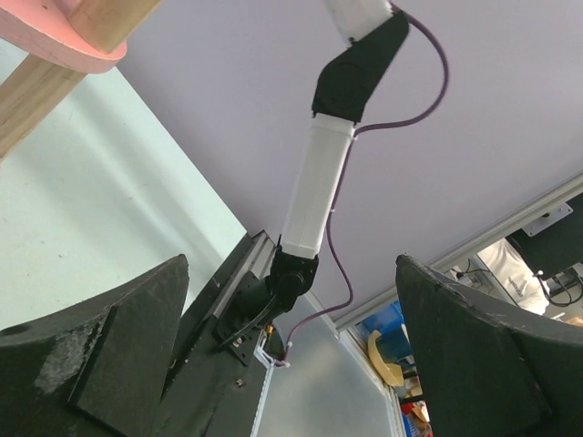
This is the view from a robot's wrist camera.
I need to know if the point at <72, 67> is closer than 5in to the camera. No.
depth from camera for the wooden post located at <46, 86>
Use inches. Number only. 9.0
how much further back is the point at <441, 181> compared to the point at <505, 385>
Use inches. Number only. 28.0
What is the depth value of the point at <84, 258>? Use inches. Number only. 14.5
